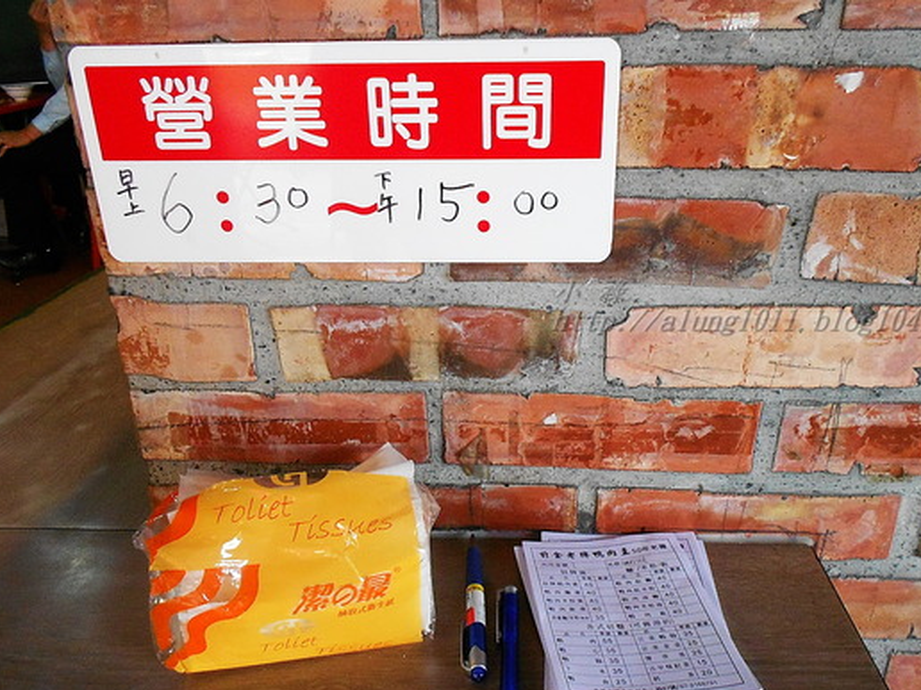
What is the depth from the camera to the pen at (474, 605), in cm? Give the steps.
Edges: (471, 545), (475, 682)
True size parallel to the image plane ≈ 8.7 cm
Apparent size = √((475 - 471)² + (682 - 545)²) = 137 px
Focal length ≈ 800 px
Depth = focal length × true size / apparent size = 800 × 8.7 / 137 = 50.8 cm
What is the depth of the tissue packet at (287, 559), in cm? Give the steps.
Edges: (148, 583), (429, 540)
True size parallel to the image plane ≈ 17.2 cm
Apparent size = √((429 - 148)² + (583 - 540)²) = 284 px
Depth = focal length × true size / apparent size = 800 × 17.2 / 284 = 48.5 cm
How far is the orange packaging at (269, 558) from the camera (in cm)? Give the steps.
Edges: (148, 580), (431, 537)
True size parallel to the image plane ≈ 17.3 cm
Apparent size = √((431 - 148)² + (580 - 537)²) = 286 px
Depth = focal length × true size / apparent size = 800 × 17.3 / 286 = 48.4 cm
